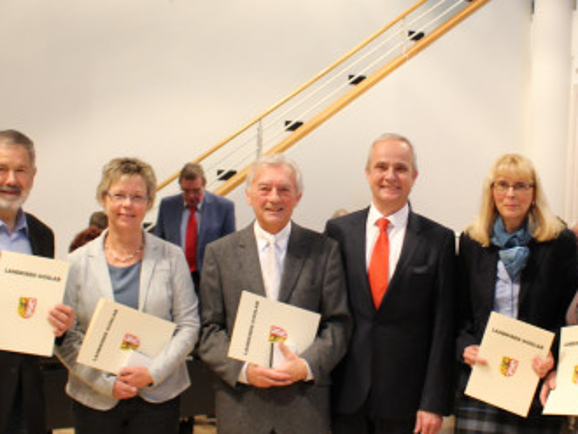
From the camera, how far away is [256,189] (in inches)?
151

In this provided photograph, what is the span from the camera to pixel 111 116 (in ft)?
32.3

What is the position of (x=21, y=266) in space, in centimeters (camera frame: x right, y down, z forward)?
(-81, 15, 350)

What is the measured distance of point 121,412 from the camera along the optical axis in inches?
147

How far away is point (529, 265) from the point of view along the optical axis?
3727 mm

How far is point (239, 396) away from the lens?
382 cm

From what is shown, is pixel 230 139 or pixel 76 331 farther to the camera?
pixel 230 139

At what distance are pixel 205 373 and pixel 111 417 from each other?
2476 millimetres

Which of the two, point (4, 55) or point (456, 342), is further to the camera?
point (4, 55)

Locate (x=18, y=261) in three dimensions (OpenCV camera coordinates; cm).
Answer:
(-82, 13, 349)

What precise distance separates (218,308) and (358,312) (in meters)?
0.48

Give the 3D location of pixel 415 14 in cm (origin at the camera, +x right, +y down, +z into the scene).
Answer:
(134, -214, 1163)

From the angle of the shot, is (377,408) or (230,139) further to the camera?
(230,139)

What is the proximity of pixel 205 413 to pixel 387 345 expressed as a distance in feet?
8.79

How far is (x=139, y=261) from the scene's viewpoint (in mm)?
3807

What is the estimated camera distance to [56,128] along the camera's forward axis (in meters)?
9.61

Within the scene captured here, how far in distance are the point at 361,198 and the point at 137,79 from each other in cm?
228

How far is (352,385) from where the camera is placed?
3.85 m

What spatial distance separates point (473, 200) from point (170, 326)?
733 centimetres

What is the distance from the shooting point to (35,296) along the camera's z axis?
3494mm

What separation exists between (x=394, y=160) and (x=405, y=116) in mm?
6492
